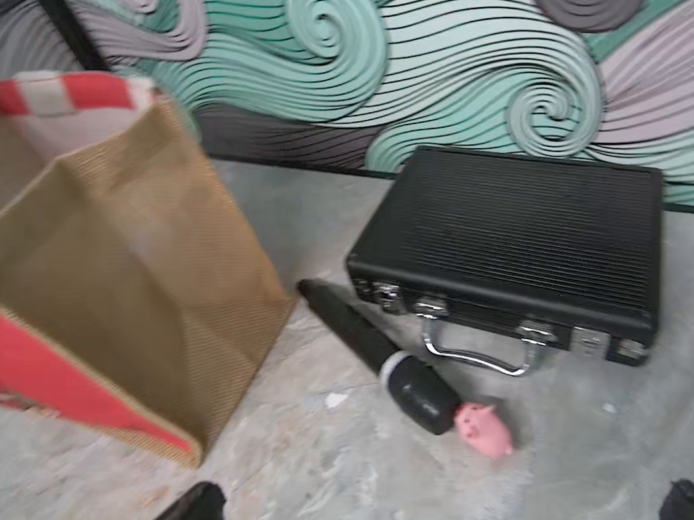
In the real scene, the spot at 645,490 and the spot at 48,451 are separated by 0.537 meters, point to point.
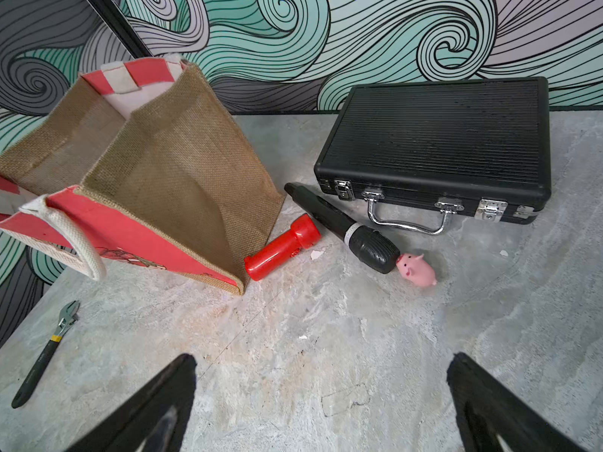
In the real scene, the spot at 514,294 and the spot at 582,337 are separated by 0.063 meters, point to point.
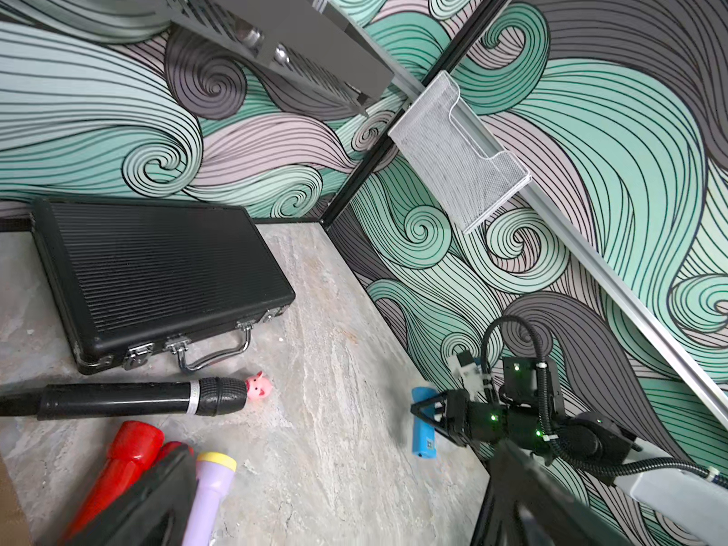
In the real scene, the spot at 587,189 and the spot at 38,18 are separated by 0.797 meters, point to point.
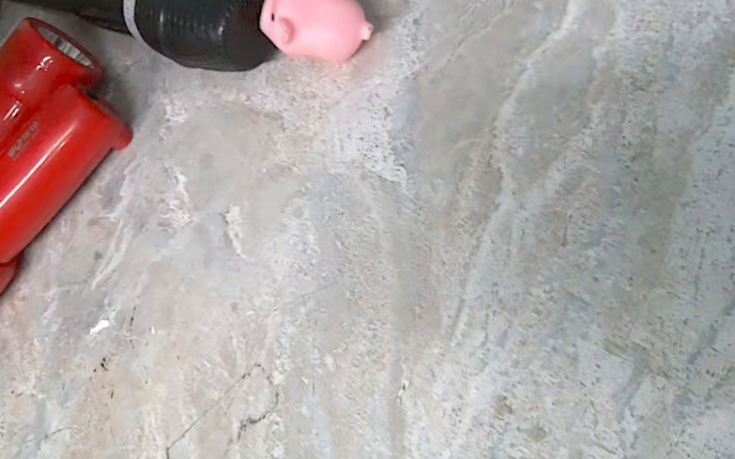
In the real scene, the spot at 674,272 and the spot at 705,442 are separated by 0.049 meters, point to point.
